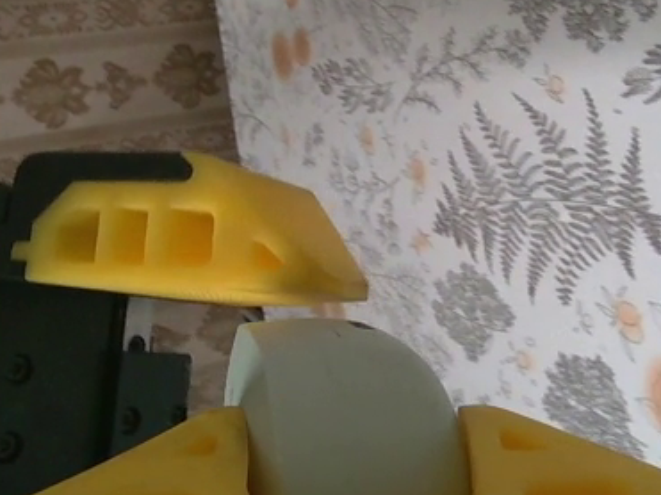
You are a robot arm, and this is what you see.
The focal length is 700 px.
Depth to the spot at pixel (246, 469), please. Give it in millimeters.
Its depth is about 77mm.
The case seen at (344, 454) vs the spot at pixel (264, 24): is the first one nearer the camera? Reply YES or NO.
YES
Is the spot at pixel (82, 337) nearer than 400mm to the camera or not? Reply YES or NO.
YES
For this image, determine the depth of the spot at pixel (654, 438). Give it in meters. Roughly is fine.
The spot at pixel (654, 438) sits about 0.29m away.
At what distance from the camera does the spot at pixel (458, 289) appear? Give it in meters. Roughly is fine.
Roughly 0.40m from the viewpoint.
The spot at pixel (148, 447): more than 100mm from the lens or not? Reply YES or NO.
NO
